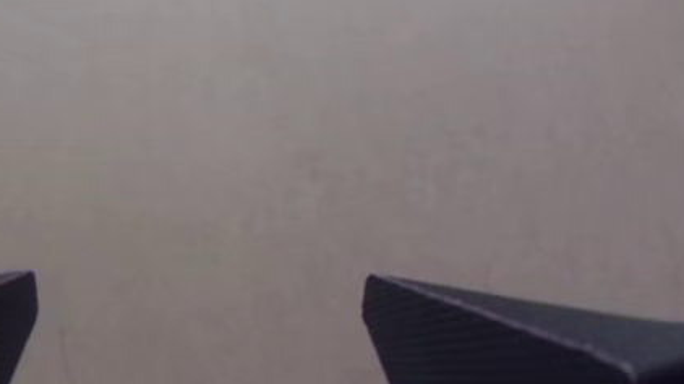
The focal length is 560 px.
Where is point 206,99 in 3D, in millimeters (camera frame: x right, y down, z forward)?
(-66, -46, 267)

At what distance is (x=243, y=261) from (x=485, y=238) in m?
0.120

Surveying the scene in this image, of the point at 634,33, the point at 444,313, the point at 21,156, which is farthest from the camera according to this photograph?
the point at 634,33

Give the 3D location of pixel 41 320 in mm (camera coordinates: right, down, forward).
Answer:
(-131, 60, 220)

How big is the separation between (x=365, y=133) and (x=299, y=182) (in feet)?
0.141

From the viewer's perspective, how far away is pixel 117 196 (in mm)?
244

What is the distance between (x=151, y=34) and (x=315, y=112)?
0.313 feet

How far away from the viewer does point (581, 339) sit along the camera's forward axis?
0.062 meters

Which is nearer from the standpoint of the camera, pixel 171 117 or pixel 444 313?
pixel 444 313

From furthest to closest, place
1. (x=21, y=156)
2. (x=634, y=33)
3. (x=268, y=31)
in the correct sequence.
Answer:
(x=634, y=33)
(x=268, y=31)
(x=21, y=156)

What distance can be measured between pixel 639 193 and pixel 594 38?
0.339 feet

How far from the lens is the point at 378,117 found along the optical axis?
28.3 centimetres

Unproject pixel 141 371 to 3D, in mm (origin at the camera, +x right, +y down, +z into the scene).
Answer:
(-83, 80, 224)

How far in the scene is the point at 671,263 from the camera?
298mm

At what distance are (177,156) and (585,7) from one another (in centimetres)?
28.2

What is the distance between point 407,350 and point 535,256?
201 mm

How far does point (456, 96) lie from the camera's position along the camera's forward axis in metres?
0.297

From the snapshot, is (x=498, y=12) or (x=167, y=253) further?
(x=498, y=12)

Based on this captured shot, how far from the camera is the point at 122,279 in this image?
0.234 m

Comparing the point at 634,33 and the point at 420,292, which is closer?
the point at 420,292

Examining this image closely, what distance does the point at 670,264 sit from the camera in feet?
0.974

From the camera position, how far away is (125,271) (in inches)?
9.26

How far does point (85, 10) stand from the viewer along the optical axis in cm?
27.0
